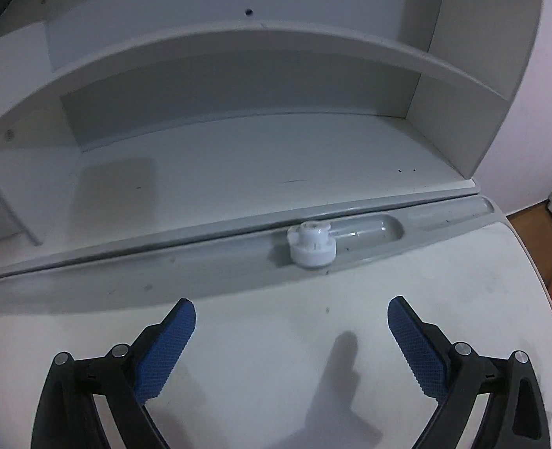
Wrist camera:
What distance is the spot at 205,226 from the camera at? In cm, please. 16.3 cm
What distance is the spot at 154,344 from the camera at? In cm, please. 7.1 cm
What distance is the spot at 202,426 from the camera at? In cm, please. 8.6 cm
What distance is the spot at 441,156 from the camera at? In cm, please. 24.9 cm
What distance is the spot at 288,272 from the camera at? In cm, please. 14.6 cm
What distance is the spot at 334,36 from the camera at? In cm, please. 9.2 cm
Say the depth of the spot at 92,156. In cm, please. 21.9 cm
